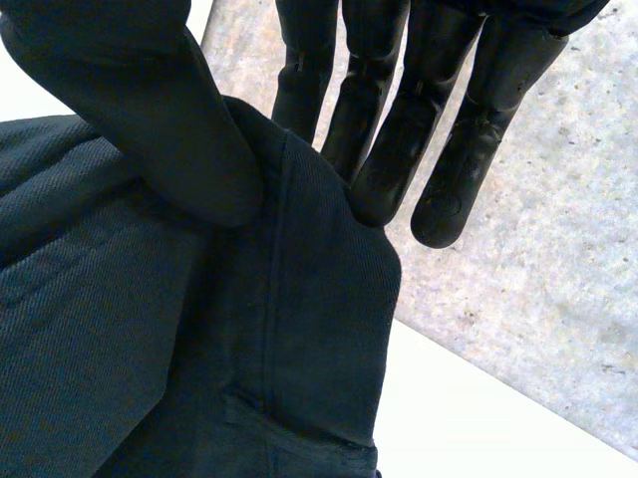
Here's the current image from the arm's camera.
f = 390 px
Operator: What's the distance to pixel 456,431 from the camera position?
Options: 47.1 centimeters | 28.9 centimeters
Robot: 47.1 centimeters
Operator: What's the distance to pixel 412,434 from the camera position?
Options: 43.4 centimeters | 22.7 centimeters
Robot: 43.4 centimeters
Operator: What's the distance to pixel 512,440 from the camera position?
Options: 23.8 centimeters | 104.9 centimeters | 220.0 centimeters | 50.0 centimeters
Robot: 50.0 centimeters
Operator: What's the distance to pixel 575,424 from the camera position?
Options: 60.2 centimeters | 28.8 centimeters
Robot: 60.2 centimeters
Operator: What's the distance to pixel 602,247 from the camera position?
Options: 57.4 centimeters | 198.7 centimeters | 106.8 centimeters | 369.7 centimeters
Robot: 57.4 centimeters
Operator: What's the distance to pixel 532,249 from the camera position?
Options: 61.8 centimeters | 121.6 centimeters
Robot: 61.8 centimeters
